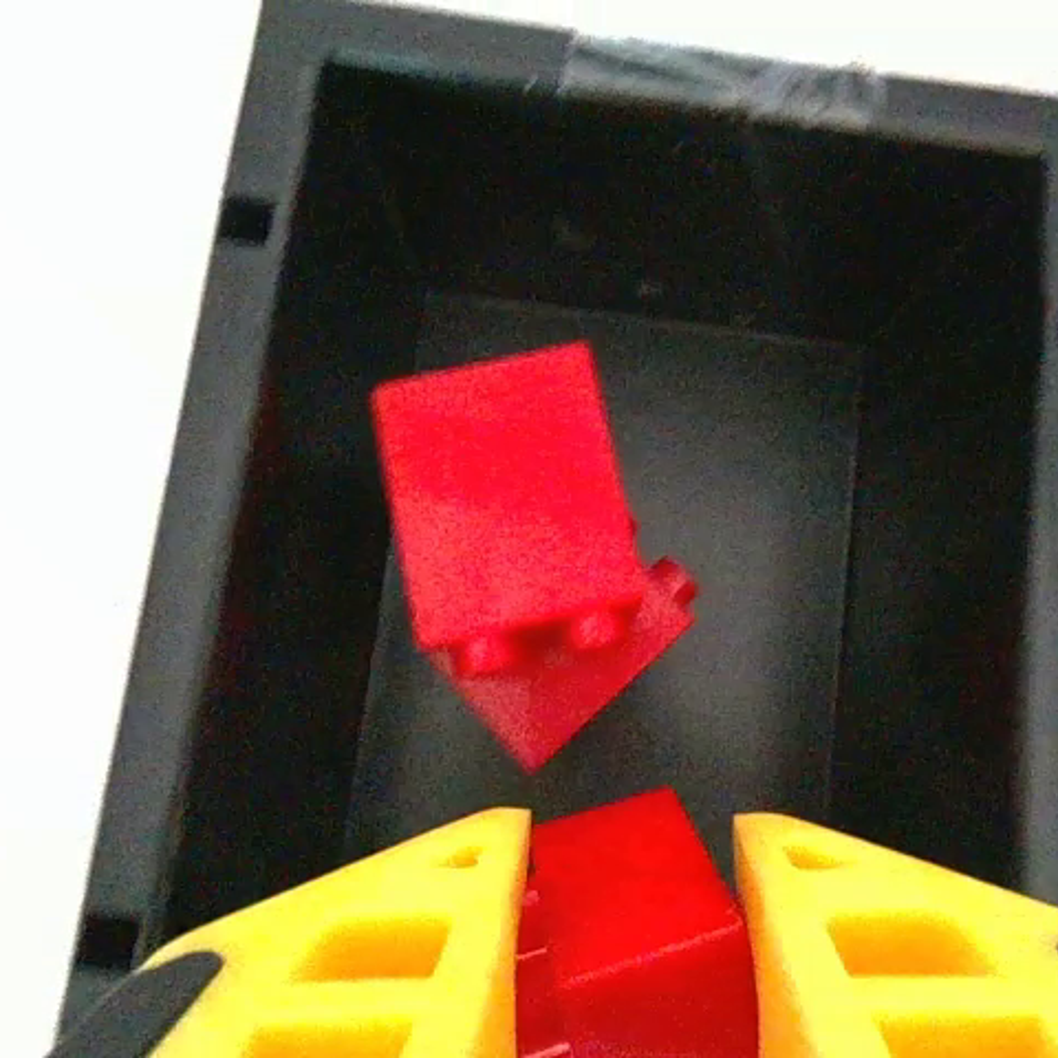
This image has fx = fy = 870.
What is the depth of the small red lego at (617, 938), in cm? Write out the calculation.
Physical span ≈ 1.8 cm
Opposite edges: (548, 951), (741, 917)
Span in the image = √((741 - 548)² + (951 - 917)²) = 196 px
Depth = focal length × physical span / span in the image = 870 × 1.8 / 196 = 8.0 cm
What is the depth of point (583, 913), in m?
0.082
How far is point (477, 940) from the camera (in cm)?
6.5
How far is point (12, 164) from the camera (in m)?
0.191
